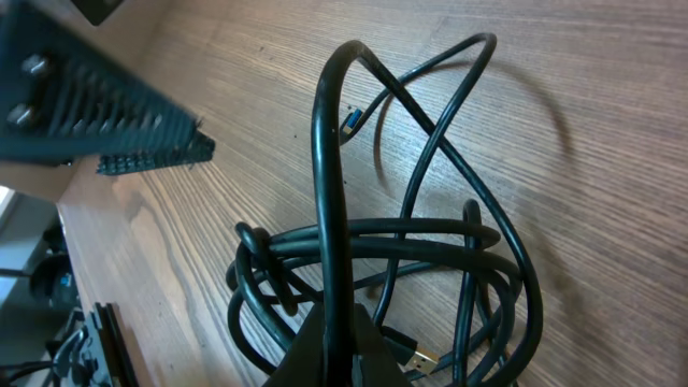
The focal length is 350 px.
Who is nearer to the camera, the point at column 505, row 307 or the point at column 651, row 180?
The point at column 505, row 307 is nearer.
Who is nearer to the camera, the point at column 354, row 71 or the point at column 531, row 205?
The point at column 531, row 205, it seems.
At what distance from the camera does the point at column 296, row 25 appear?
About 0.395 metres from the camera.
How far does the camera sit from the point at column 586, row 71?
That's 0.204 metres.
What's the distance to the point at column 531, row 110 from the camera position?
The camera is 0.215 metres from the point at column 531, row 110.
